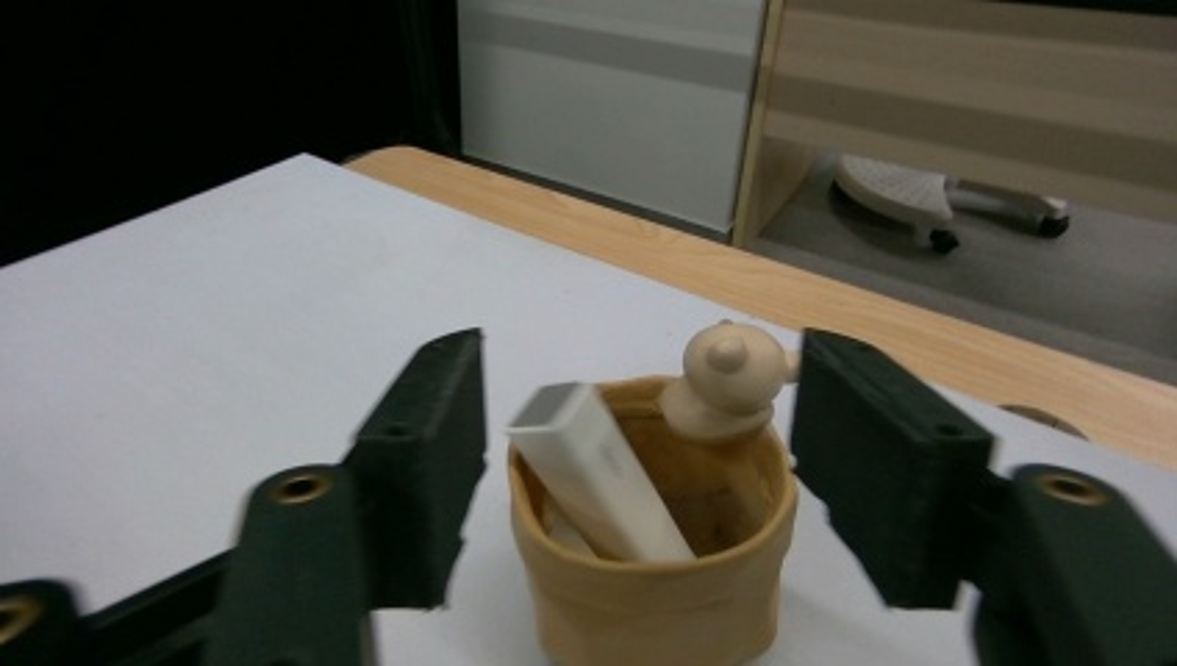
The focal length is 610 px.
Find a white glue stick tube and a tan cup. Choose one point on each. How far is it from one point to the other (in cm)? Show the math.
White glue stick tube: pixel (564, 434), depth ≈ 15.1 cm
Tan cup: pixel (642, 614), depth ≈ 14.5 cm
Gap across the image ≈ 4.7 cm
Depth gap = 15.1 - 14.5 = 0.6 cm
Total distance = √(gap across the image² + depth gap²) = √(4.7² + 0.6²) = 4.7 cm
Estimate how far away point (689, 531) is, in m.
0.211
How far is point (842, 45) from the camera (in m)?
1.118
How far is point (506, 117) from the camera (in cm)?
160.0
